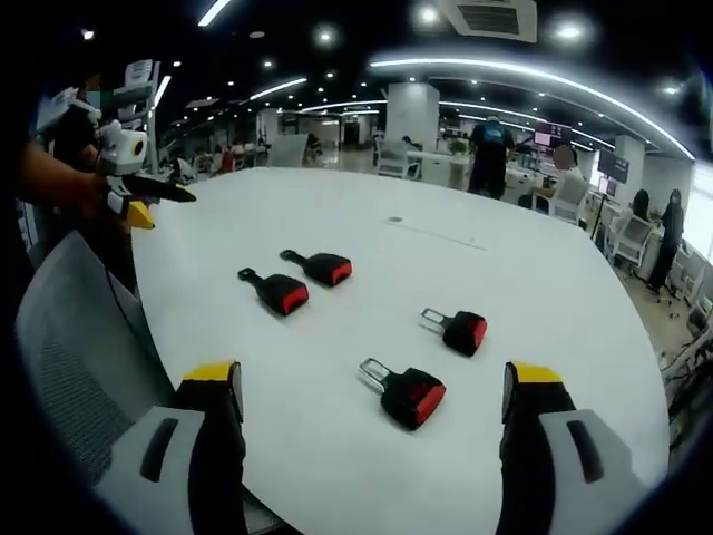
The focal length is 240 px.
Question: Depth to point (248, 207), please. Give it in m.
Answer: Approximately 0.728 metres

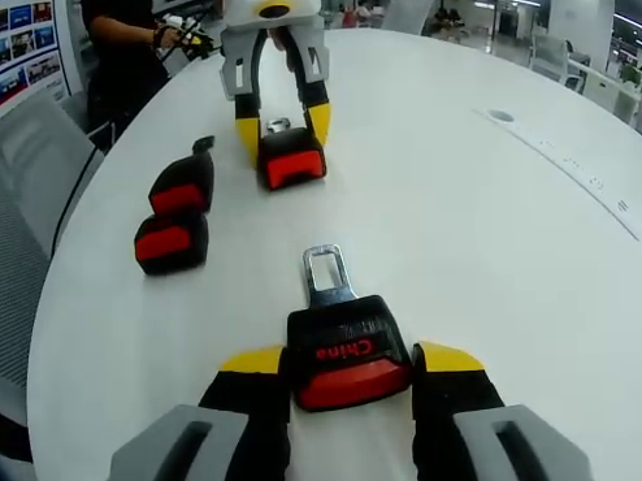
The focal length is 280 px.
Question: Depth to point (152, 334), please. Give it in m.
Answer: Approximately 0.141 metres

